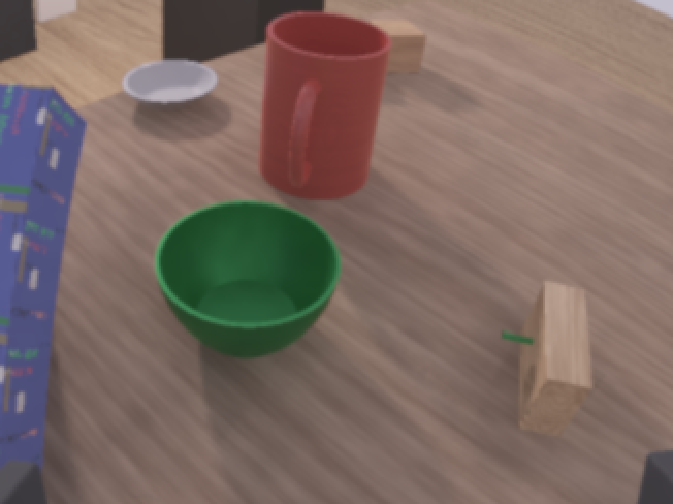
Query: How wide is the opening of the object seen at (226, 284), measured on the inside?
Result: 0.093 m
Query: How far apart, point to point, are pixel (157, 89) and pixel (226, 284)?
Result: 0.263 m
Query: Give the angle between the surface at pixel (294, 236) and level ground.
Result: 75 deg
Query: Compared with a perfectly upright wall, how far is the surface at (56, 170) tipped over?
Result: 0 deg
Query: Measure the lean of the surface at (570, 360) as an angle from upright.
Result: 90 deg
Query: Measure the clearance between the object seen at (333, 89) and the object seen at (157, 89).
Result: 0.079 m
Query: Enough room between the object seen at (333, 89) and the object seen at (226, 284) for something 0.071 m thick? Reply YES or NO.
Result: NO
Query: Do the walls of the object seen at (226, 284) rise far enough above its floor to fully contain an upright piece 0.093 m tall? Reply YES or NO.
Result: NO
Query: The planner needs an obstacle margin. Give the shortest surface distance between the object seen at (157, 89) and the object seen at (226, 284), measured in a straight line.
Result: 0.189 m
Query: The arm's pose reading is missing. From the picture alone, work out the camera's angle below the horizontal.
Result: 41 deg
